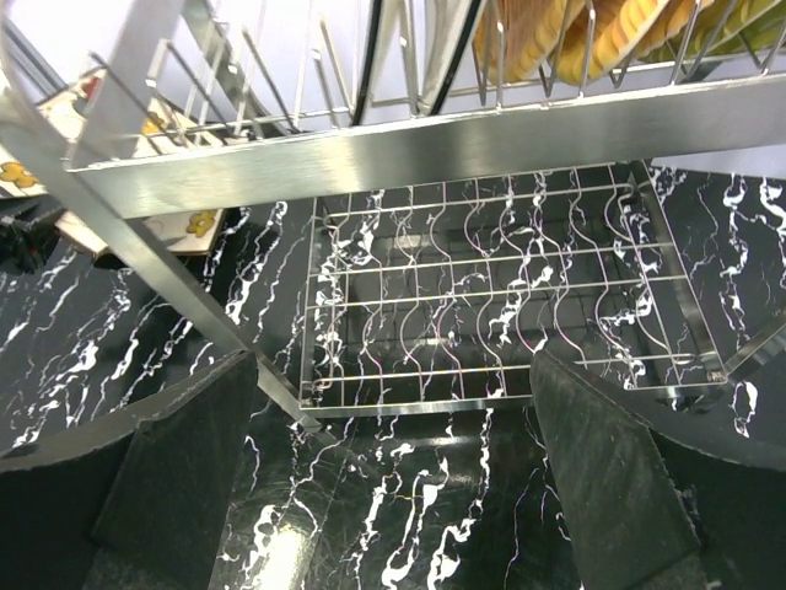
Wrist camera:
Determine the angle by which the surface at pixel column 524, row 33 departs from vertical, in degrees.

6

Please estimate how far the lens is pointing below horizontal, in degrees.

59

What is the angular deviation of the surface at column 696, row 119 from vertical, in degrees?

1

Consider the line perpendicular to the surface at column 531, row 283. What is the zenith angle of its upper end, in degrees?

0

